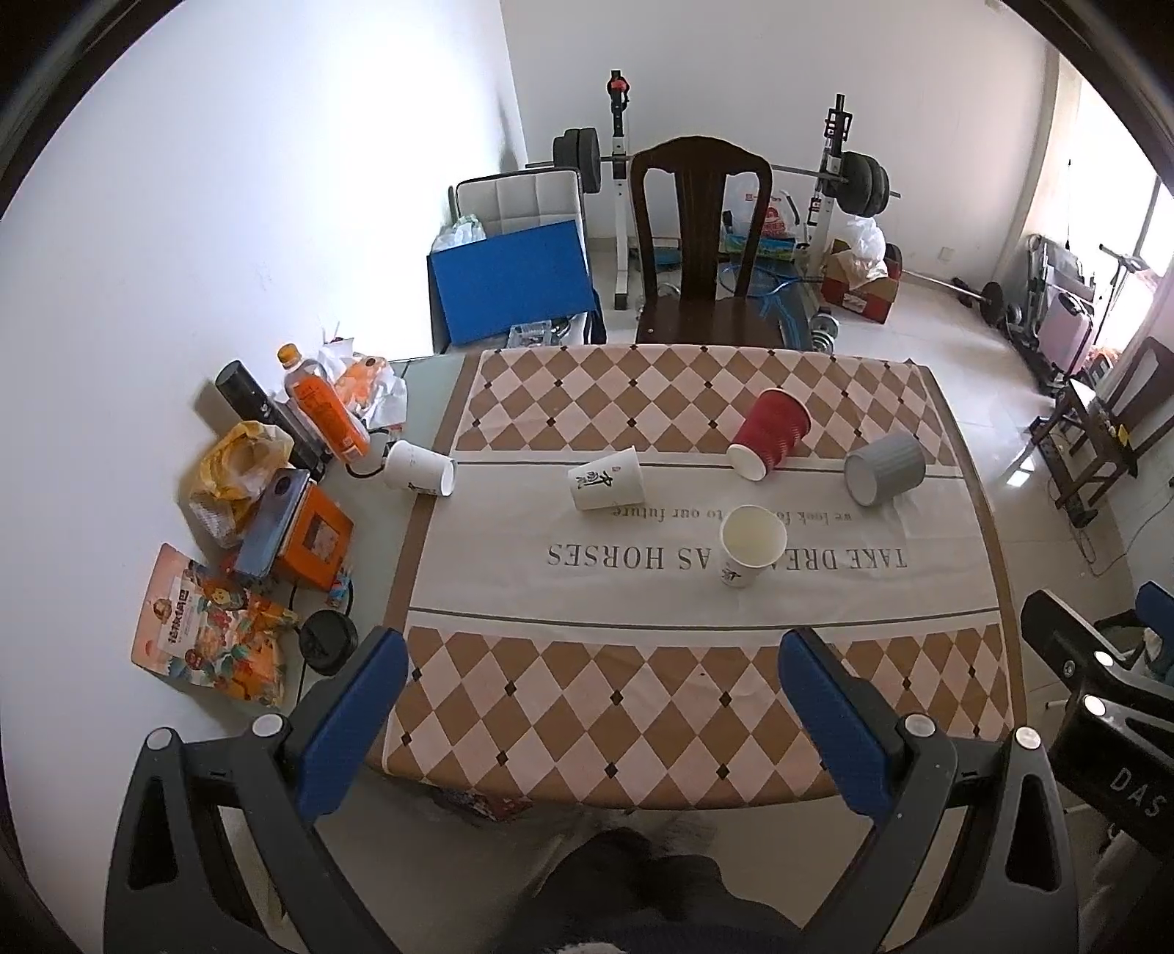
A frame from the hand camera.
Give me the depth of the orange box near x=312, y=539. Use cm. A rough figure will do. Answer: 51 cm.
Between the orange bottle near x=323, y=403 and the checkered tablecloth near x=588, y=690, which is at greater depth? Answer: The orange bottle.
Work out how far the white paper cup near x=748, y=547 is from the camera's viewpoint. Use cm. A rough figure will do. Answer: 47 cm.
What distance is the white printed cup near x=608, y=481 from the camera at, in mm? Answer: 532 mm.
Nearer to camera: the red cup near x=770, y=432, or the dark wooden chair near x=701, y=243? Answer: The red cup.
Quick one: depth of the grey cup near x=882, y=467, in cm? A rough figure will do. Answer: 49 cm.
